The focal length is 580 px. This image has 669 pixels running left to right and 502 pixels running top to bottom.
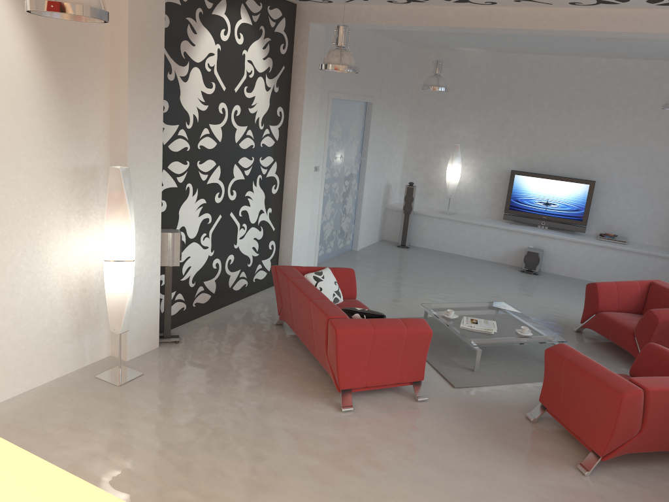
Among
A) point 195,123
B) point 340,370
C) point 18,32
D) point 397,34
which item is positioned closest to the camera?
point 18,32

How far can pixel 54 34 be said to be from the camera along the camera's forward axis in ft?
13.8

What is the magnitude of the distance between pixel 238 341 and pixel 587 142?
22.8 ft

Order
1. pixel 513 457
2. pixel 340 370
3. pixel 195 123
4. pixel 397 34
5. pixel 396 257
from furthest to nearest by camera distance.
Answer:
pixel 396 257 → pixel 397 34 → pixel 195 123 → pixel 340 370 → pixel 513 457

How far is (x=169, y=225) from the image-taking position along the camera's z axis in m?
5.66

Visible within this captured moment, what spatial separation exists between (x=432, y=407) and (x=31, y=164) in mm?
3683

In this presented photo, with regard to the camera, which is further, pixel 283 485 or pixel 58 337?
pixel 58 337

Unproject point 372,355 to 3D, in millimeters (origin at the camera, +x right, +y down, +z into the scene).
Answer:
(316, 867, 4791)

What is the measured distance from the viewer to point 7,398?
14.5ft

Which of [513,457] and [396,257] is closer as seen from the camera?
[513,457]

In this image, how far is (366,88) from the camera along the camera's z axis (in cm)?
902

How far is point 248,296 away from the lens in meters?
7.17

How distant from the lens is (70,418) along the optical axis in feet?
14.0

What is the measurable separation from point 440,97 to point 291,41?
4421 millimetres

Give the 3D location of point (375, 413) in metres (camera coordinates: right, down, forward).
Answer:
(0.33, 1.33, 4.73)

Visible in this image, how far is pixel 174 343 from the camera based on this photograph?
223 inches

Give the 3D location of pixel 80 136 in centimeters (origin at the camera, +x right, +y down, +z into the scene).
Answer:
(-200, -89, 455)

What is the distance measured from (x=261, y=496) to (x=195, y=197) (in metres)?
3.25

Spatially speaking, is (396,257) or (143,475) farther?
(396,257)

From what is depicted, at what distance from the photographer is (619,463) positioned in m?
4.36

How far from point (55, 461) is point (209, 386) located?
1.39 meters

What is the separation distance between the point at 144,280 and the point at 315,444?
7.13 feet

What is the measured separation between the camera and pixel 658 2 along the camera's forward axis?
4.99 metres
